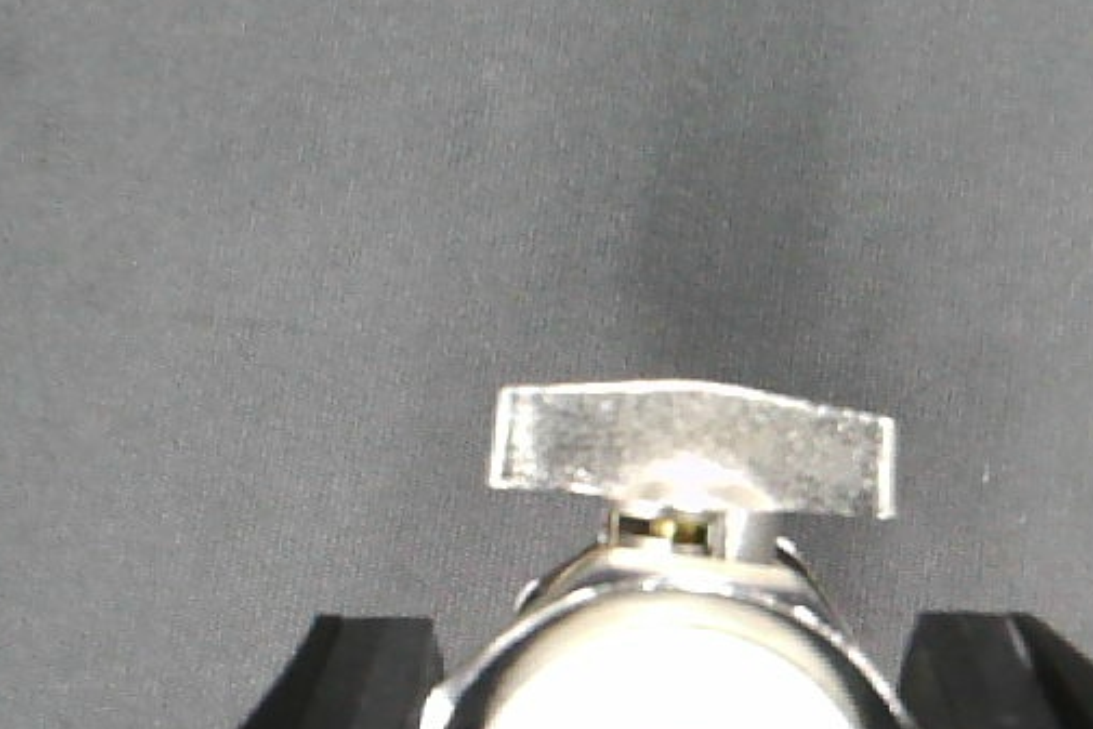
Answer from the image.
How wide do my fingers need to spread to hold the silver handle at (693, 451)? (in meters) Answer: ~0.014 m
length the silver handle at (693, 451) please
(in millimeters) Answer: ~45 mm
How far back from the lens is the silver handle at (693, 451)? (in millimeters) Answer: ~116 mm
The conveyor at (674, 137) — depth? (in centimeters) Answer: ~34.0 cm
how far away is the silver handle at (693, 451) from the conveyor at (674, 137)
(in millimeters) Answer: ~242 mm
